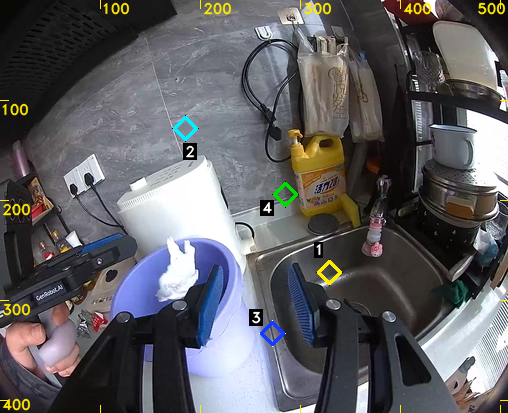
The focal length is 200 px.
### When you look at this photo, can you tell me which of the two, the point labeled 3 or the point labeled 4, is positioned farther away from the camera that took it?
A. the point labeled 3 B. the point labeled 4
B

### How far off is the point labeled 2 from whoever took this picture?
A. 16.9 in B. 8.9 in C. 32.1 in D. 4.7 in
A

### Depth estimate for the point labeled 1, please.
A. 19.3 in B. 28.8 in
A

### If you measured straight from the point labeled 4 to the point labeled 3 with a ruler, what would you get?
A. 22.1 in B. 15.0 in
B

